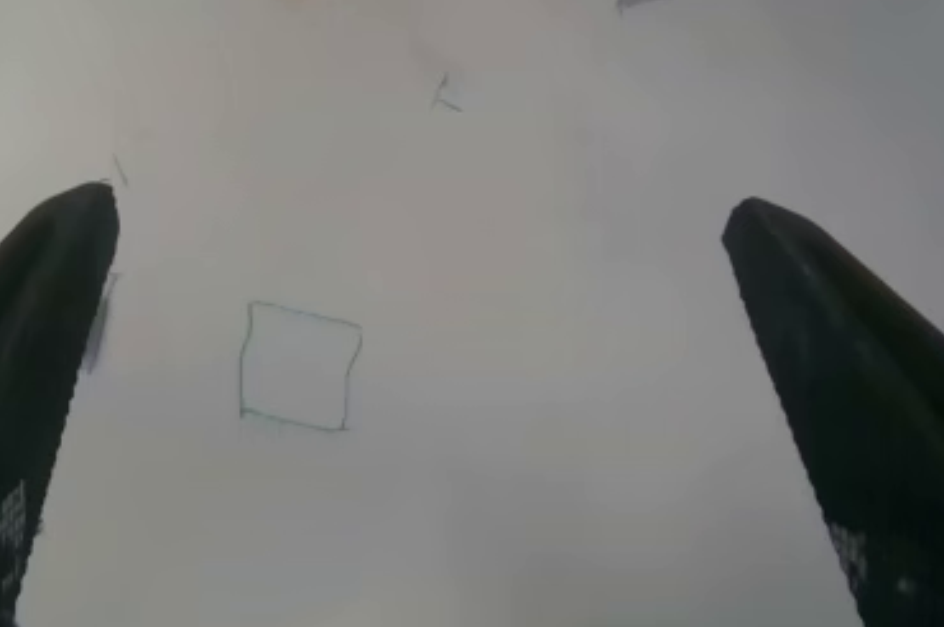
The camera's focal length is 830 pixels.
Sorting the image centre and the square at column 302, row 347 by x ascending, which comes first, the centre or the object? The object
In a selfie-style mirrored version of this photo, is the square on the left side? No
